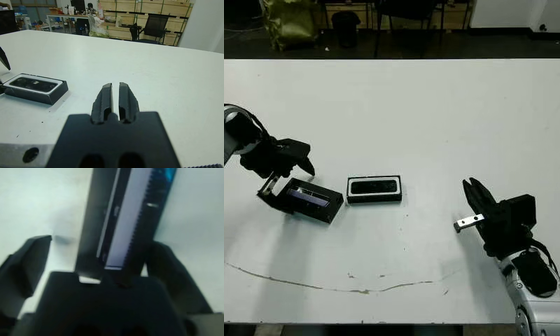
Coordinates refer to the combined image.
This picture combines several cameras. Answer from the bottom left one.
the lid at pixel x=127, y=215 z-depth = 4 in
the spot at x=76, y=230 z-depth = 5 in
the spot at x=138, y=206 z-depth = 4 in
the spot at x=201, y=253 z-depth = 5 in
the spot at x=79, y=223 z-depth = 5 in
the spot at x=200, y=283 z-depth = 5 in
